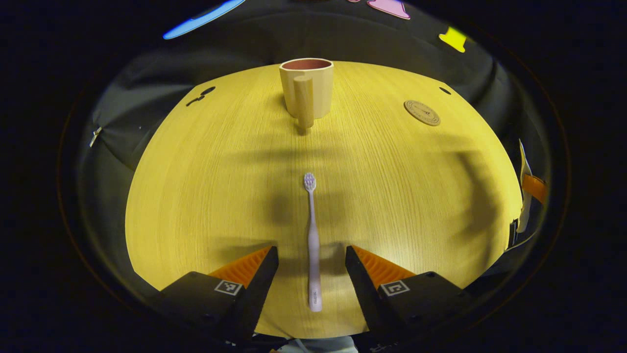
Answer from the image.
ok so the coaster at (422, 112) and the toothbrush at (311, 240), which one is further away from the camera in this shot
Options: the toothbrush | the coaster
Answer: the coaster
What's the range from the camera to the cup at (306, 88)?
Options: 23.0 centimeters | 14.3 centimeters
Answer: 14.3 centimeters
how far is it the coaster at (422, 112) to the surface at (228, 187)
Options: 21.7 centimeters | 38.7 centimeters | 12.2 centimeters | 6.9 centimeters
Answer: 38.7 centimeters
I want to know how far the surface at (320, 253) is from the camera.
Options: 14.1 centimeters | 21.1 centimeters | 31.5 centimeters
Answer: 14.1 centimeters
From the camera, how far is the surface at (386, 91)?
Options: 28.2 centimeters | 20.0 centimeters
Answer: 28.2 centimeters
